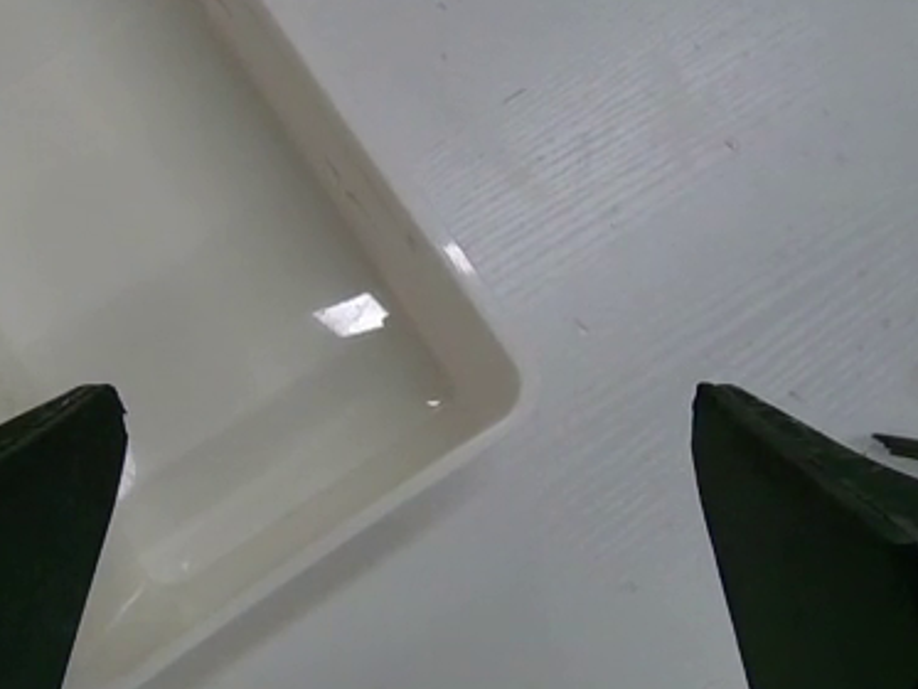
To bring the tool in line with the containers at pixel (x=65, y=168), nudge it left.
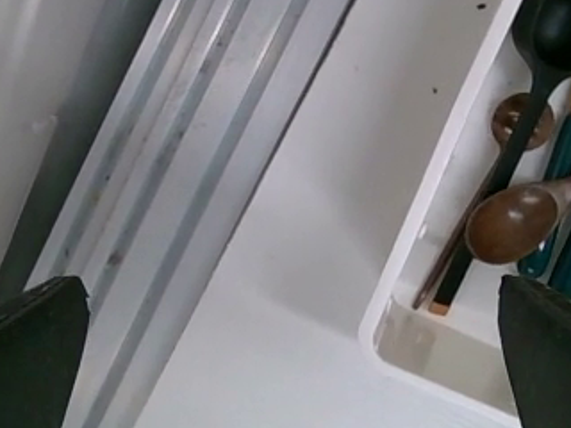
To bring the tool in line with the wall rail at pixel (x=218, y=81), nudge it left.
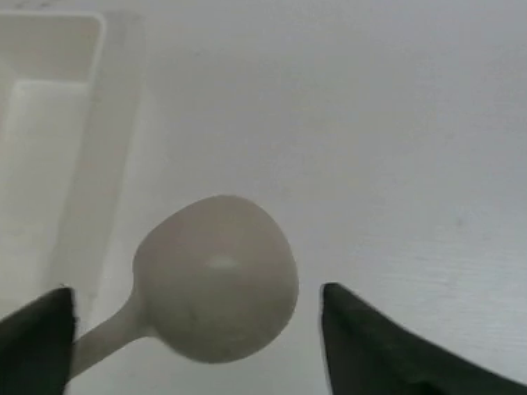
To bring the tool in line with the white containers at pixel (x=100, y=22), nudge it left.
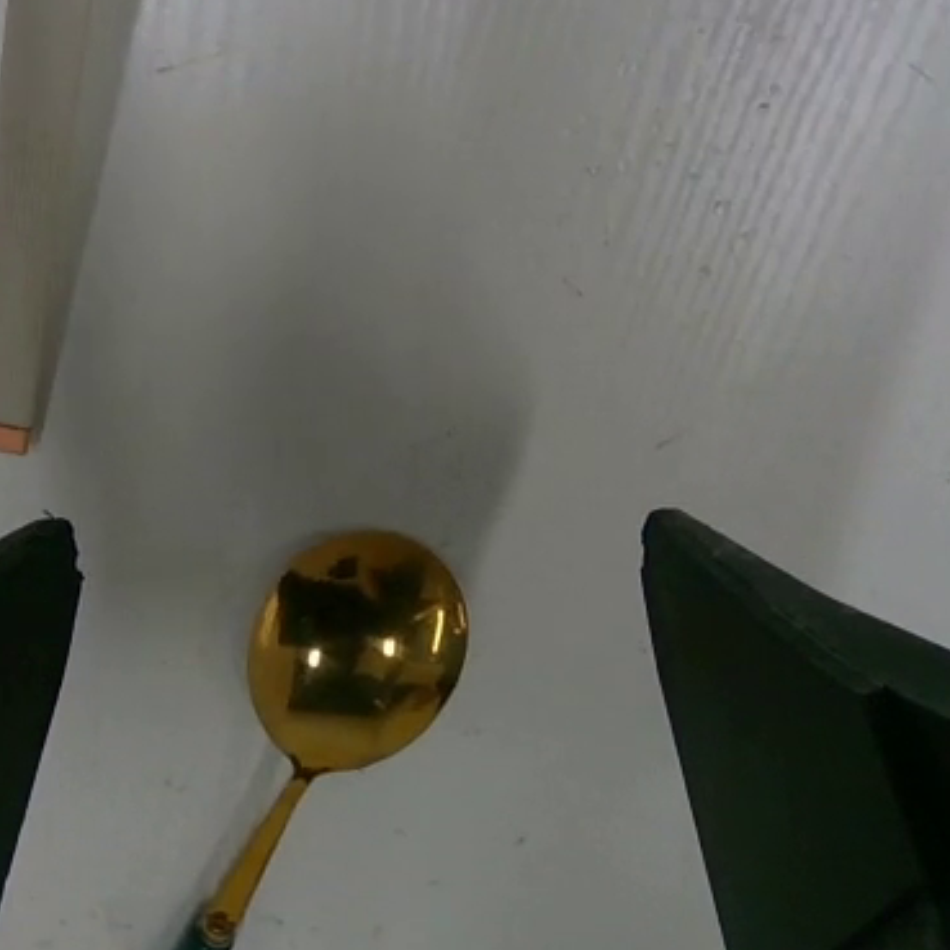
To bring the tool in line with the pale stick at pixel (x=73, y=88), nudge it left.
